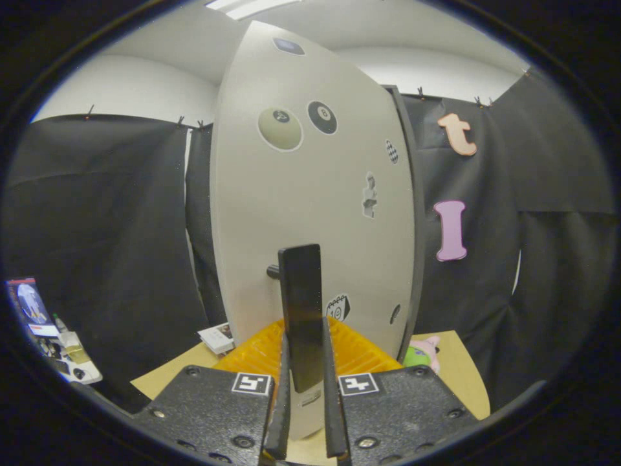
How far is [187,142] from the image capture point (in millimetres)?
1124

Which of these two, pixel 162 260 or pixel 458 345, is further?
pixel 162 260

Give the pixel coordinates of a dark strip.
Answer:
[417, 226]

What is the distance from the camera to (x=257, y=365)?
0.082 metres

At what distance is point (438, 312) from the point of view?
2.829ft

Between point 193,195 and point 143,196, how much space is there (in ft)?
1.085

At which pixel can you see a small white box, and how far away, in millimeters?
(218,338), 675 millimeters

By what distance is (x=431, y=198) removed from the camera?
84.9 cm

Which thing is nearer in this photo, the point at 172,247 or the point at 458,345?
the point at 458,345

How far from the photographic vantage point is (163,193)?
0.983 metres

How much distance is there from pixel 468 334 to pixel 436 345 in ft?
1.352

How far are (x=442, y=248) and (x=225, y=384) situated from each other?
1.010m

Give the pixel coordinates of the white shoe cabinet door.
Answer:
(305, 194)

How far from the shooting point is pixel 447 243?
82.8cm

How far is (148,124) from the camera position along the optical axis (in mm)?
810

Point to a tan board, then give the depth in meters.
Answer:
[160, 375], 0.441 meters

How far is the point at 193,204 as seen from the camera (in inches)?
45.06

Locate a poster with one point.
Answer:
(30,307)

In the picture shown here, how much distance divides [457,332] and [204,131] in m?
2.082

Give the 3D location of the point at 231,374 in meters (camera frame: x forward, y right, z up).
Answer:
(0.063, -0.032, -0.065)

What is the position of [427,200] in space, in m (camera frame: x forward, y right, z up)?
(0.856, 0.532, 0.172)
